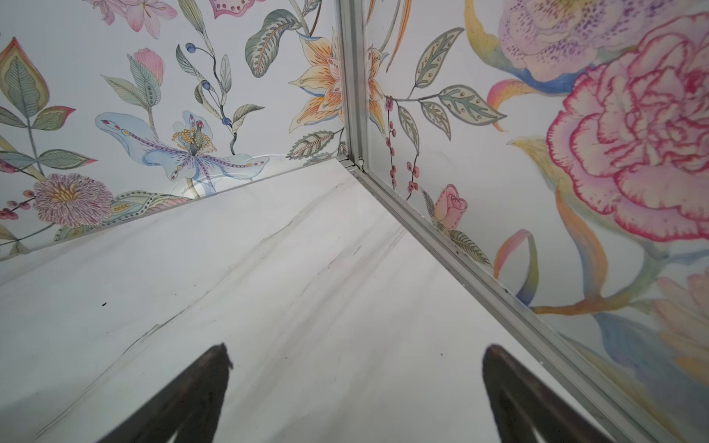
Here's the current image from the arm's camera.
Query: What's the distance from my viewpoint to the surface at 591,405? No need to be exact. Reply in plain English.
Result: In camera coordinates, the surface at 591,405 has a depth of 19 cm.
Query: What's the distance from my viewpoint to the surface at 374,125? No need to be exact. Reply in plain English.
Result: The distance from the camera to the surface at 374,125 is 47 cm.
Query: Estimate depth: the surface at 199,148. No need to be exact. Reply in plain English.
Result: Measured from the camera, the surface at 199,148 is 44 cm away.
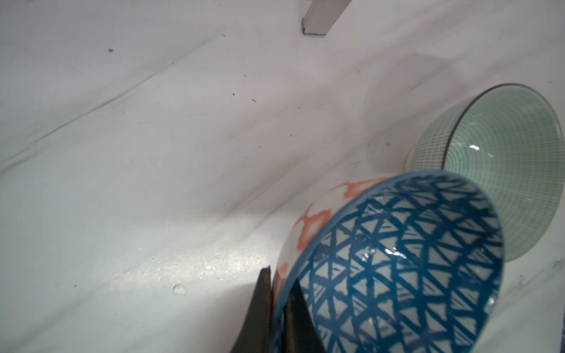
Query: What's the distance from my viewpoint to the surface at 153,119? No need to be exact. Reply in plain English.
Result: In camera coordinates, the surface at 153,119 has a depth of 14 cm.
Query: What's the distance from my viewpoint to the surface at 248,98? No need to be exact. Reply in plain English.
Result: The distance from the camera to the surface at 248,98 is 15 cm.
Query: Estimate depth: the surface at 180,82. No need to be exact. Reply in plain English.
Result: Measured from the camera, the surface at 180,82 is 14 cm away.
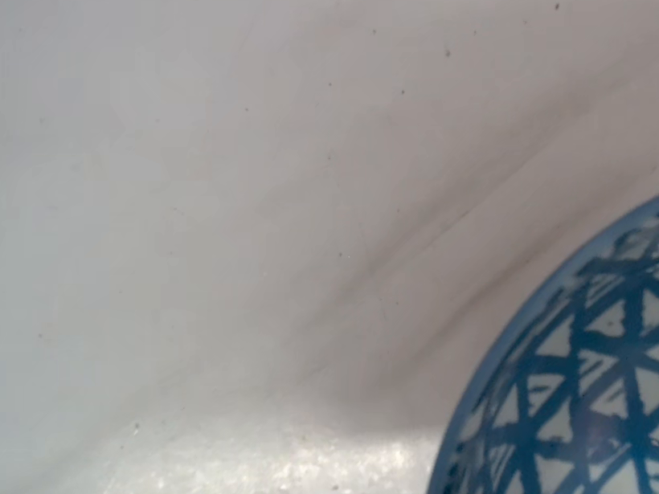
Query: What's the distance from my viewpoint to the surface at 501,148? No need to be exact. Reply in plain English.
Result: In camera coordinates, the surface at 501,148 has a depth of 12 cm.
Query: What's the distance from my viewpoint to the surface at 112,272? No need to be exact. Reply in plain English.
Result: The distance from the camera to the surface at 112,272 is 14 cm.
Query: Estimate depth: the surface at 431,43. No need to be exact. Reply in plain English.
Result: Measured from the camera, the surface at 431,43 is 12 cm away.
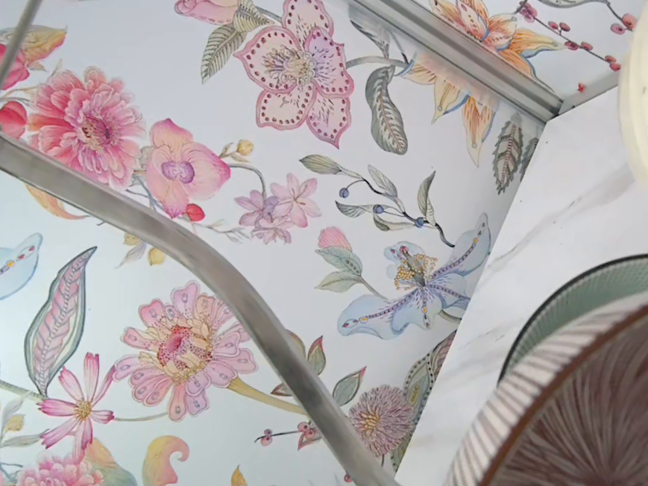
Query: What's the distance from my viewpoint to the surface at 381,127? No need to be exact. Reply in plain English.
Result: In camera coordinates, the surface at 381,127 has a depth of 66 cm.
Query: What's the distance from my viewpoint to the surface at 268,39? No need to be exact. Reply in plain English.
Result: The distance from the camera to the surface at 268,39 is 65 cm.
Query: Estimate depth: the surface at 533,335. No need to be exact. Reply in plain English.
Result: Measured from the camera, the surface at 533,335 is 15 cm away.
